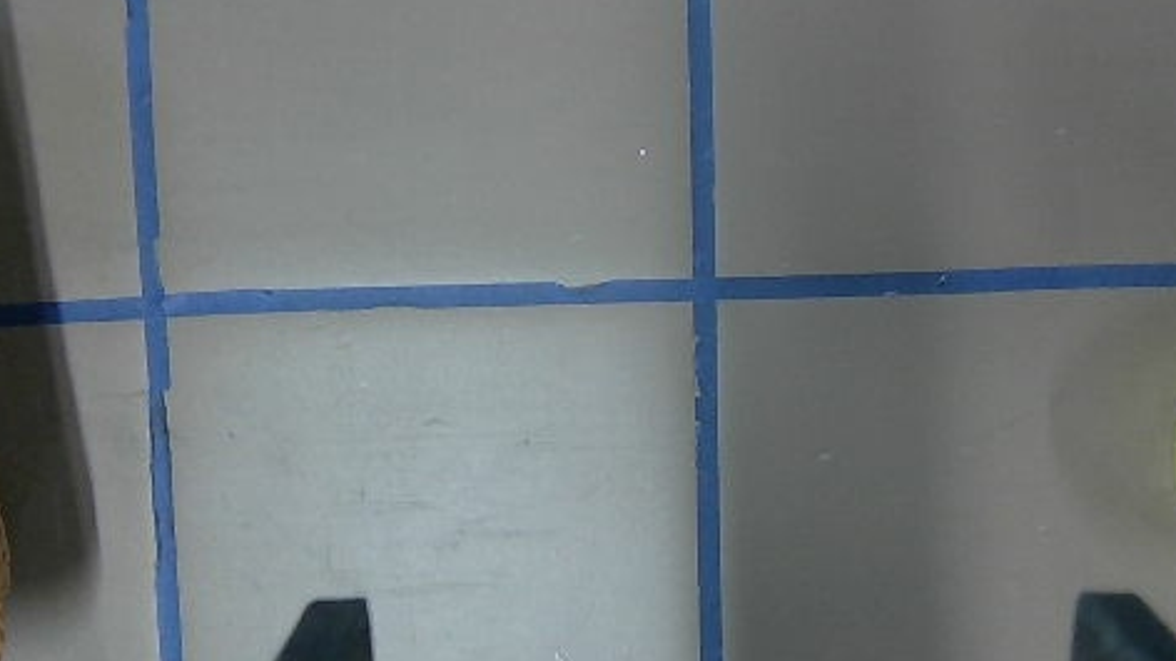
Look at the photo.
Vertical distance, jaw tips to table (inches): 13.3
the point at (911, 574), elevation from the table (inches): 0.0
